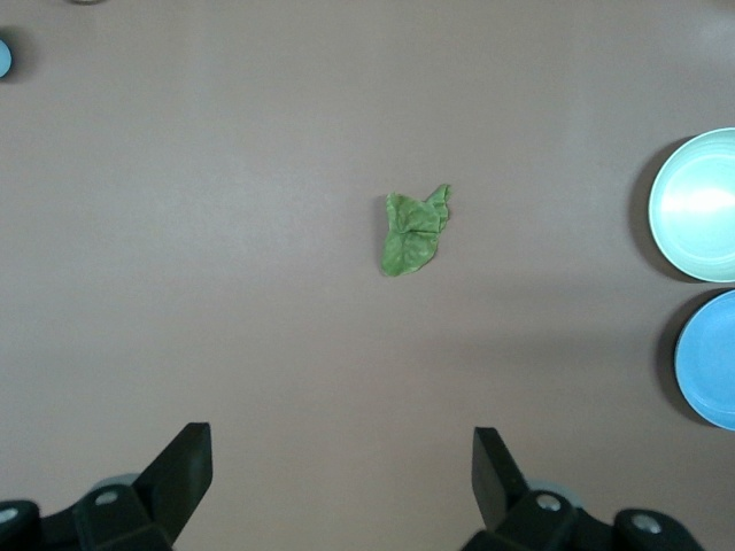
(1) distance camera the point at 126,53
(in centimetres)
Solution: 60.9 cm.
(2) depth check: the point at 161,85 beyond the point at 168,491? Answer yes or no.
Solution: Yes.
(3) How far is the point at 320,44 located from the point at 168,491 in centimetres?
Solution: 61.0 cm.
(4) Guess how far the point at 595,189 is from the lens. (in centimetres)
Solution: 59.9 cm.
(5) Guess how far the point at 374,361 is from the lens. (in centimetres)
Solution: 62.8 cm.
